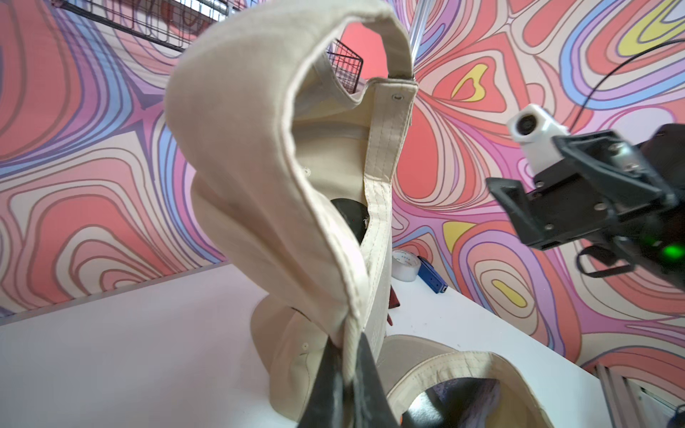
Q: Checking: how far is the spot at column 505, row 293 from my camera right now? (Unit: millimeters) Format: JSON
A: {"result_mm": 690}
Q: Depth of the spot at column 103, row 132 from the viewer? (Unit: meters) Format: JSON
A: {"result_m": 0.359}
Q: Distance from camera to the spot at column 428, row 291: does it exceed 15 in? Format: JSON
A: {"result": true}
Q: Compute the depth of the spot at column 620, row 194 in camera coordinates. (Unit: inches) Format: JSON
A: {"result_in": 7.6}
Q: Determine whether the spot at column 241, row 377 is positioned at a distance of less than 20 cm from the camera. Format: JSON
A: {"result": false}
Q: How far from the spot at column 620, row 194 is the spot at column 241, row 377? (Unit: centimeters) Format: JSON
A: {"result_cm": 45.9}
